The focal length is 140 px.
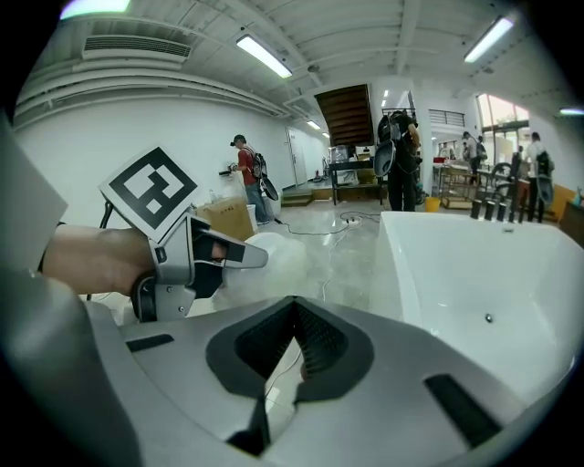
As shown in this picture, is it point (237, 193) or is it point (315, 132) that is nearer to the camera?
point (237, 193)

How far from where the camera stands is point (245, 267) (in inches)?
5.92

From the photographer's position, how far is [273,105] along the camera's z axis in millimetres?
2486

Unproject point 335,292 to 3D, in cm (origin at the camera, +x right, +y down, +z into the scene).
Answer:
(27.9, 41.9, 86.8)

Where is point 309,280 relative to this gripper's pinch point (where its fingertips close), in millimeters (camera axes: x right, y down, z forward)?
(127, 330, 909)

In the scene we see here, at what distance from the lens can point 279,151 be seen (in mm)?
3639

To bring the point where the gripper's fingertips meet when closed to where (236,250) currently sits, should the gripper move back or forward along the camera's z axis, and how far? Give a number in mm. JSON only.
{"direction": "forward", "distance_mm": 33}

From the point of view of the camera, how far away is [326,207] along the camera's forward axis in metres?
2.681

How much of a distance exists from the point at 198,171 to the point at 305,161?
4196 mm

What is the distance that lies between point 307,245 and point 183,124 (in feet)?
8.251

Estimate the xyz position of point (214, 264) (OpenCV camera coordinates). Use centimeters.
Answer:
(-7.9, 3.3, 12.4)

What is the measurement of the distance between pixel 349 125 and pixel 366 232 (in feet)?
11.935

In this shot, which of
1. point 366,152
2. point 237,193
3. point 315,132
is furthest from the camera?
point 315,132

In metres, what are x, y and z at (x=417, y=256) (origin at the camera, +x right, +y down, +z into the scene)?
(0.518, 0.110, 0.460)

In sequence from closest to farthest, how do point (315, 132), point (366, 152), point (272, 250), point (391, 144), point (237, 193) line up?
point (272, 250) < point (391, 144) < point (237, 193) < point (366, 152) < point (315, 132)

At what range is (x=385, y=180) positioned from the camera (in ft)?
8.463

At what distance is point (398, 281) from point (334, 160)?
404.3 cm

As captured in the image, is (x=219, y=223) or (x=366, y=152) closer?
(x=219, y=223)

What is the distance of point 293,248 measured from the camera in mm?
225

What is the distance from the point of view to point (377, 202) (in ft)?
8.006

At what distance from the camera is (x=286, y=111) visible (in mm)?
2970

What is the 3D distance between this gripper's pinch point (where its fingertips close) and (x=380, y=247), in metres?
0.582

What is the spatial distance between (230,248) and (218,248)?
0.012m

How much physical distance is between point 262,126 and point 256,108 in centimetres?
47.9

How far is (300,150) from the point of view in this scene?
15.358 ft

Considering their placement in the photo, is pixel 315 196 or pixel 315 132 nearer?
pixel 315 196

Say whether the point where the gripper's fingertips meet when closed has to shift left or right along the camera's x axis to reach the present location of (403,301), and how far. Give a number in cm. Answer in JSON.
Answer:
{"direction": "right", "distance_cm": 21.4}
